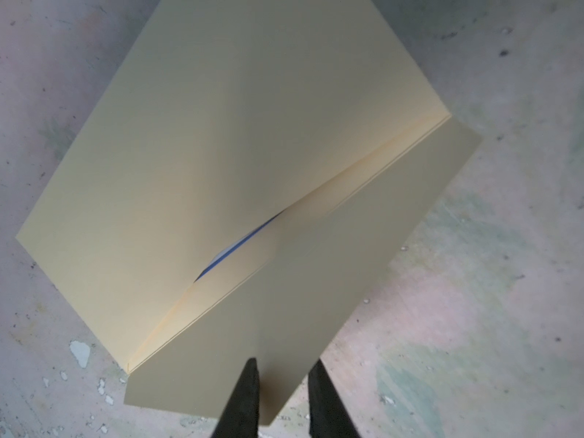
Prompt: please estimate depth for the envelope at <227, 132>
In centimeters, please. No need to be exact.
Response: Approx. 11 centimeters

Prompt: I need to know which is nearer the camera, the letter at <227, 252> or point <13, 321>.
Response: The letter at <227, 252>

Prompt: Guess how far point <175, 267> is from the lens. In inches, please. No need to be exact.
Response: Approx. 5 inches

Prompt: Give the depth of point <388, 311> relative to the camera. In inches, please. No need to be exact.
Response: Approx. 4 inches

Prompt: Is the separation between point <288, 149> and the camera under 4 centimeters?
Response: Nope

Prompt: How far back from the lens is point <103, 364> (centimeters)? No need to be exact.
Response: Approx. 16 centimeters

